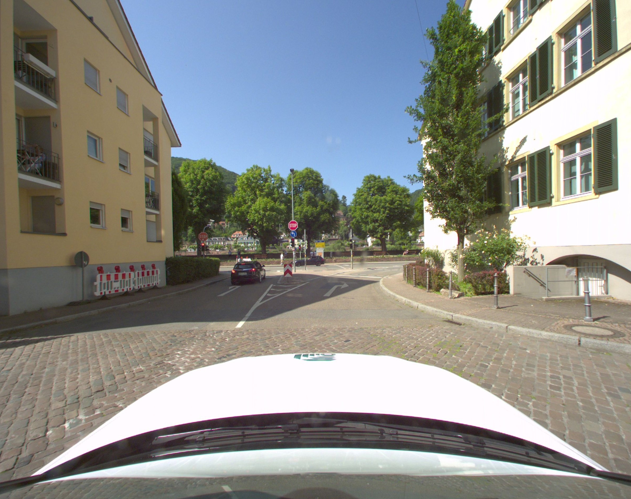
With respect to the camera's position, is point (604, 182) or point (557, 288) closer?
point (604, 182)

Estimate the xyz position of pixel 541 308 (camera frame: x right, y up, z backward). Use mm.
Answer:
(5582, -1436, -6404)

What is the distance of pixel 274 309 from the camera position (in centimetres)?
780

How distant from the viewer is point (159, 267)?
14548 mm

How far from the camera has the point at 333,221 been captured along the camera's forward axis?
1688 inches

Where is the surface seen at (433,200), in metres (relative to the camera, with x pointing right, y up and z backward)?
(5.05, 2.05, -11.15)

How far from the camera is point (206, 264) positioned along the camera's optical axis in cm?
2008

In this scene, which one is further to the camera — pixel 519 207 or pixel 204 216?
pixel 204 216

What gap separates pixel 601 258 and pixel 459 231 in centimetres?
411

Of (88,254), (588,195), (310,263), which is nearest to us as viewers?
(588,195)

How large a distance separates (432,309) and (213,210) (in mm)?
40116

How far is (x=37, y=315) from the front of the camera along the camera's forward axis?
7085 mm

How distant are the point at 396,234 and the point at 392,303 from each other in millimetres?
37926

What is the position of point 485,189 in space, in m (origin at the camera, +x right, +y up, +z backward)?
(7.82, 2.71, -12.01)

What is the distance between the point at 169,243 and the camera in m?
17.9

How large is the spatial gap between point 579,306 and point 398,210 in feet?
129

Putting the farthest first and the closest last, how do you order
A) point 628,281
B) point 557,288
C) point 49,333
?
point 557,288
point 628,281
point 49,333

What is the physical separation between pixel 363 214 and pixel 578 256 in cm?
3921

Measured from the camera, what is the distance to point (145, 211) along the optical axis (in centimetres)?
1369

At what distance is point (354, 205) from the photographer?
50.9m

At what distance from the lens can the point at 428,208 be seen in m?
11.7

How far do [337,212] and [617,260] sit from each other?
1468 inches

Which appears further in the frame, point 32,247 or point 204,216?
point 204,216
